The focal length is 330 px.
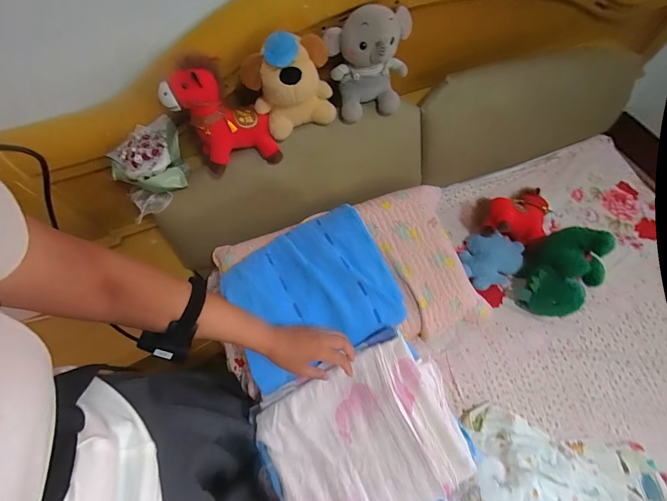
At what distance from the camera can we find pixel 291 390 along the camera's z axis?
0.666m

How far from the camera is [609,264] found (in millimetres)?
1023

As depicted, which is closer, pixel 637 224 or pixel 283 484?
pixel 283 484

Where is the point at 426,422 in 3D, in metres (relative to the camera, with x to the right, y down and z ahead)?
(0.167, 0.308, 0.592)

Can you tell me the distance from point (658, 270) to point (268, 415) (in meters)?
1.214

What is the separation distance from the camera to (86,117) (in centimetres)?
74.7

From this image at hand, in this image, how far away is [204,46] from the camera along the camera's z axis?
2.350 ft

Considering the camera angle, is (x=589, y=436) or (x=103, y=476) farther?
(x=589, y=436)

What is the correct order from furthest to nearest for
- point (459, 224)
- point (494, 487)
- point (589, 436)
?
point (459, 224) > point (589, 436) > point (494, 487)

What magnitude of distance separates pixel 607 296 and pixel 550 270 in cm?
22.4

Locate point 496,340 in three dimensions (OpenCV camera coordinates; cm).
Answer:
(46.1, 25.3, 93.4)

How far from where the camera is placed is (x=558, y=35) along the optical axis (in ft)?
3.411

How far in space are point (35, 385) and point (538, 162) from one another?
1.387m

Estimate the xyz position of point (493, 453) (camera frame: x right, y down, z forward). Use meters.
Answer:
(0.374, 0.475, 0.772)

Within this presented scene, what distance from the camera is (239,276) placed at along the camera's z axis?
72.2 centimetres

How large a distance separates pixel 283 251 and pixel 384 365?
1.035ft

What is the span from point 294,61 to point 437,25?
44.2cm

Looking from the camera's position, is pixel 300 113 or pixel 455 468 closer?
pixel 455 468

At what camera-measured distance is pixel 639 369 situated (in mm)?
904

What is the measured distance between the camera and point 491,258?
1.003 m

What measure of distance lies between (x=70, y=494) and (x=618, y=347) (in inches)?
47.66

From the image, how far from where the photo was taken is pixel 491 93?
0.971m

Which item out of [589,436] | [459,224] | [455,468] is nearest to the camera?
[455,468]
